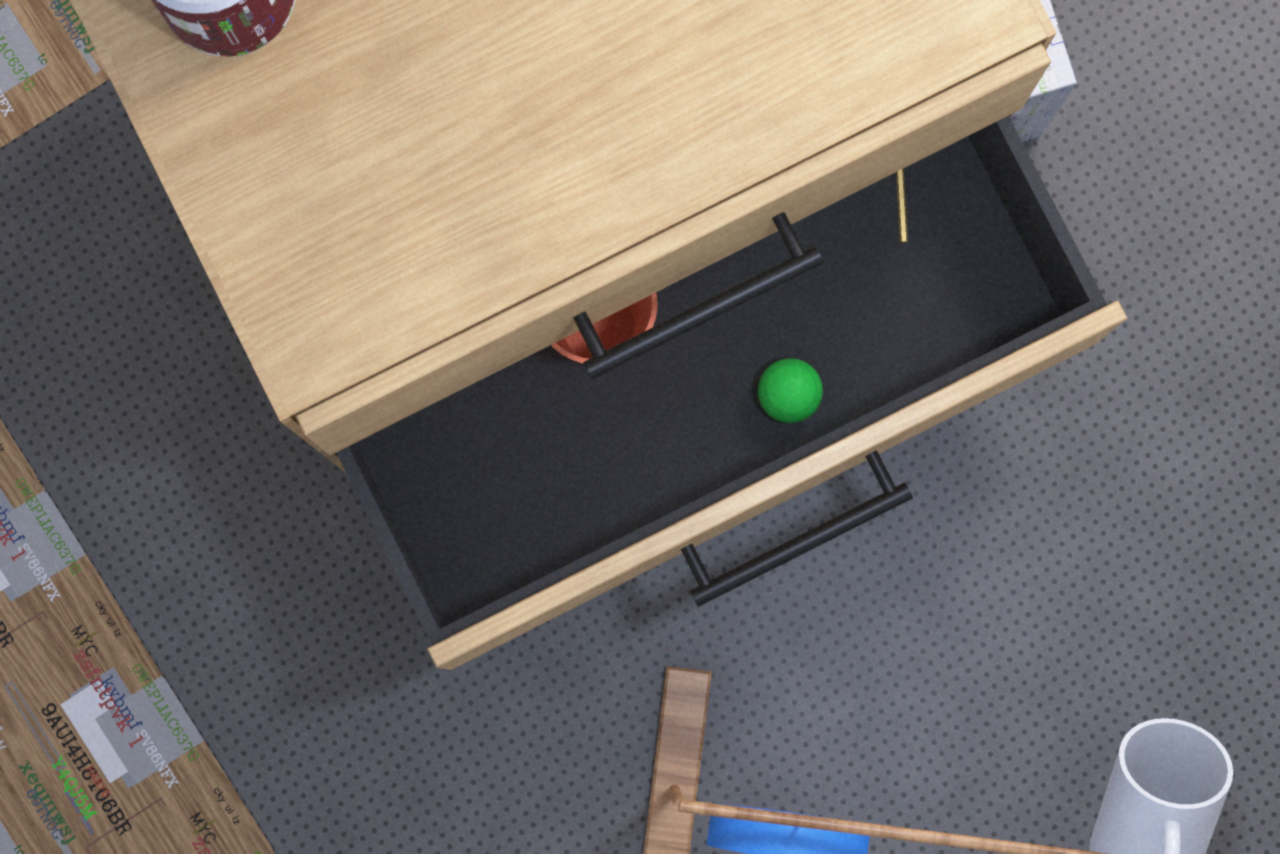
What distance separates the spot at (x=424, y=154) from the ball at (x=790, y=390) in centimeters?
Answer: 33 cm
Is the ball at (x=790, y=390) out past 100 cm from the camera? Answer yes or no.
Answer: Yes
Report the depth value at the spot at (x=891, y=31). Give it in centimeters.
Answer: 162 cm
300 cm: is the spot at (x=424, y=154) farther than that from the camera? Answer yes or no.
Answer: No
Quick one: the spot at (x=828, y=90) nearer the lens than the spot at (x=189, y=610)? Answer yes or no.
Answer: Yes
